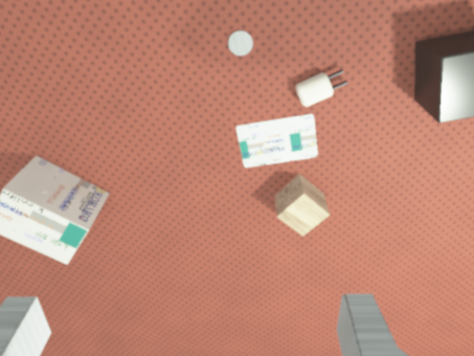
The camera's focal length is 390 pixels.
vertical aim offset for the coin at (x=240, y=43), gripper frame ... Up 0.9 inches.
planar end effector move to the block at (x=464, y=74) ... Right 8.2 inches and up 0.4 inches.
the plug at (x=317, y=88) fingertip range ... 11.7 inches.
left/right shift for point (x=184, y=210) ... Left 2.3 inches.
the box at (x=47, y=209) left or right of hand ... Left.
the coin at (x=240, y=43) left or right of hand ... Right.
